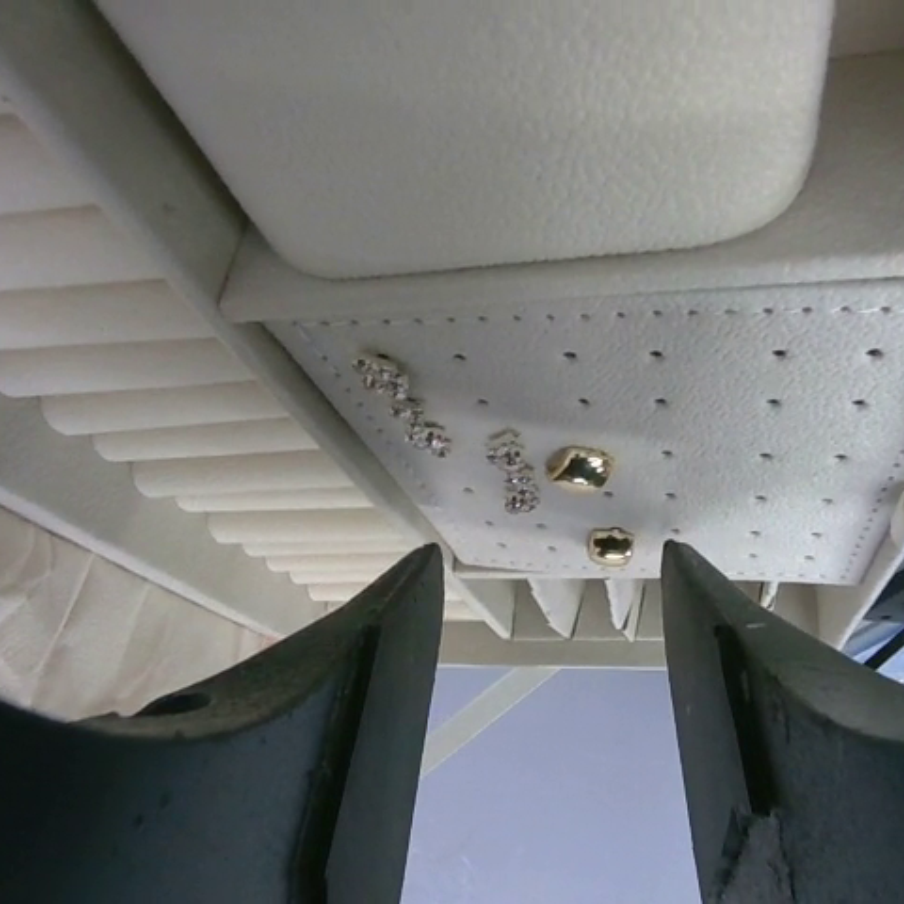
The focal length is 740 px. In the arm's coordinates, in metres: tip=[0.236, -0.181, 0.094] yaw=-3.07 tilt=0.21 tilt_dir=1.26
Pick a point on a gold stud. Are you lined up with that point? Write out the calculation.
Gold stud: pixel (582, 469)
Where the gripper would land: (553, 512)
Offset right in the picture: about 0.005 m
Offset up in the picture: about 0.023 m
Picture right, in the arm's axes = (cos(yaw), sin(yaw)) = (cos(-3.07), sin(-3.07)) = (-0.997, -0.072)
Picture up, in the arm's axes = (-sin(yaw), cos(yaw)) = (0.072, -0.997)
Move = offset right * picture right + offset up * picture up = 0.005 * (-0.997, -0.072) + 0.023 * (0.072, -0.997) = (-0.003, -0.023) m
Target = tip + move = (0.236, -0.181) + (-0.003, -0.023) = (0.233, -0.204) m
Distance to move = sqrt((-0.003)^2 + (-0.023)^2) = 0.023 m
Lined up (within 0.02 m)? 0.023 >= 0.02, so no
